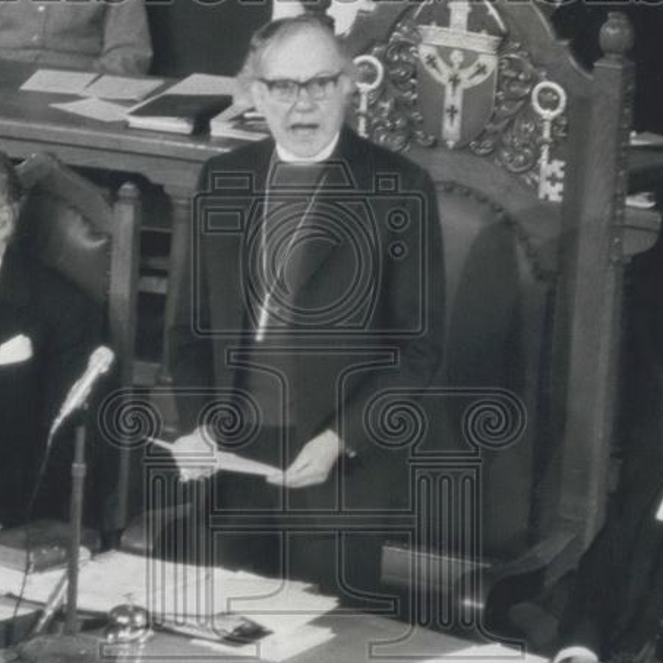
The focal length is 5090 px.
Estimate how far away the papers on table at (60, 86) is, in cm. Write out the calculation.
Edges: (19, 89), (101, 76)
True size ≈ 17.4 cm
Apparent size = √((101 − 19)² + (89 − 76)²) = 83 px
Depth = focal length × true size ÷ apparent size = 5090 × 17.4 ÷ 83 = 1067.1 cm
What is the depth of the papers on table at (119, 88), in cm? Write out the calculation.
Edges: (88, 86), (157, 90)
True size ≈ 14.6 cm
Apparent size = √((157 − 88)² + (90 − 86)²) = 69 px
Depth = focal length × true size ÷ apparent size = 5090 × 14.6 ÷ 69 = 1077.0 cm
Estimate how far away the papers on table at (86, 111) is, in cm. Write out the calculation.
Edges: (57, 103), (127, 116)
True size ≈ 14.7 cm
Apparent size = √((127 − 57)² + (116 − 103)²) = 71 px
Depth = focal length × true size ÷ apparent size = 5090 × 14.7 ÷ 71 = 1053.8 cm
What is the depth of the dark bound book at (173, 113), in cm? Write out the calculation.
Edges: (127, 122), (232, 98)
True size ≈ 21.7 cm
Apparent size = √((232 − 127)² + (122 − 98)²) = 108 px
Depth = focal length × true size ÷ apparent size = 5090 × 21.7 ÷ 108 = 1022.7 cm
